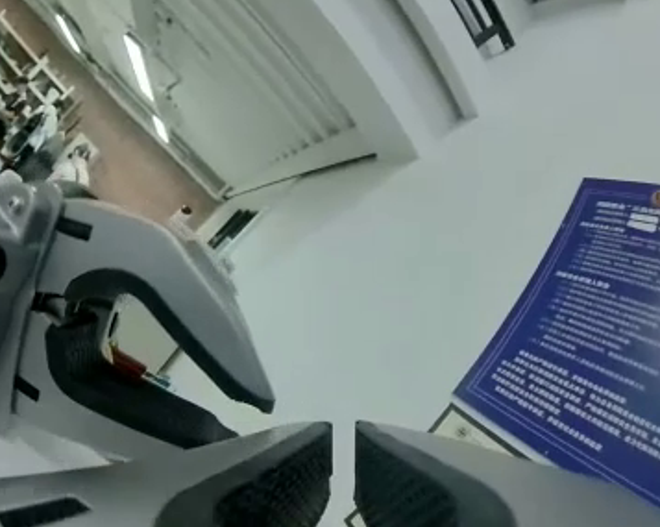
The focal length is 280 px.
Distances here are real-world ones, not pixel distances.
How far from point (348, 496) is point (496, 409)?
0.22 meters

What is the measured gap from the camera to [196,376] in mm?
881

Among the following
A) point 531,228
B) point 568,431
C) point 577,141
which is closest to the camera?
point 568,431

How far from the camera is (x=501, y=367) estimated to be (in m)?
0.30

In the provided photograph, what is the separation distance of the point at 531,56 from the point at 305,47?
1.12 meters

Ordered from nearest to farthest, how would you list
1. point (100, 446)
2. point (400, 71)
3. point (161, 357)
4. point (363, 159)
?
1. point (100, 446)
2. point (400, 71)
3. point (161, 357)
4. point (363, 159)

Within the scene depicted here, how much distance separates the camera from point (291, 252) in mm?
1123

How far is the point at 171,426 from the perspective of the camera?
0.09 meters

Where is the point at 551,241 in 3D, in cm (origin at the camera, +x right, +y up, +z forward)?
(34.9, 4.1, 37.1)

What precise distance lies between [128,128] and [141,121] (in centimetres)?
35.6

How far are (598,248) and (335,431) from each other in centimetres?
48.2

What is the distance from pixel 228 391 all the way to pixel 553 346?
35.8 cm

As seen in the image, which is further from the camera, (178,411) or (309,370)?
(309,370)

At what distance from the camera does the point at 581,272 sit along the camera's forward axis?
0.998ft

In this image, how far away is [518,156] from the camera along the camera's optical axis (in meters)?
0.58

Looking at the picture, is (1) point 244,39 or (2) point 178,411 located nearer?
(2) point 178,411

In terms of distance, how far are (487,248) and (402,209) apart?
1.128 ft

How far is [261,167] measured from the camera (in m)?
3.31

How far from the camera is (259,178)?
3346mm

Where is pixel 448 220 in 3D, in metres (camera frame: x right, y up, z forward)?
(0.262, 0.097, 0.591)

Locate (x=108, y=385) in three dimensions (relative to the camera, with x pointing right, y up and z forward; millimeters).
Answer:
(-96, -51, 96)

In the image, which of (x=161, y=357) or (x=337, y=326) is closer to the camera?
(x=337, y=326)

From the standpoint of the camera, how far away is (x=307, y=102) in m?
1.67
